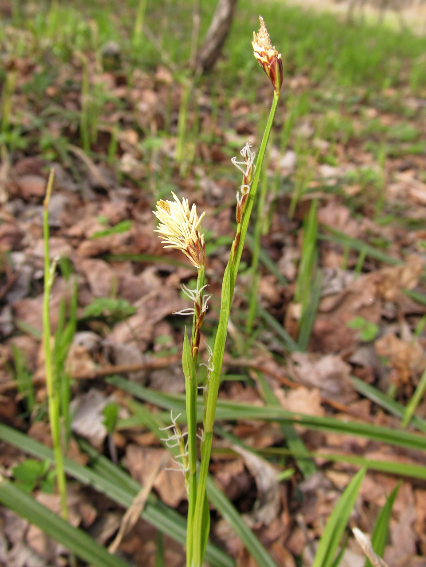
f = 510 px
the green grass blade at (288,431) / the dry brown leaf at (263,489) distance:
3 cm.
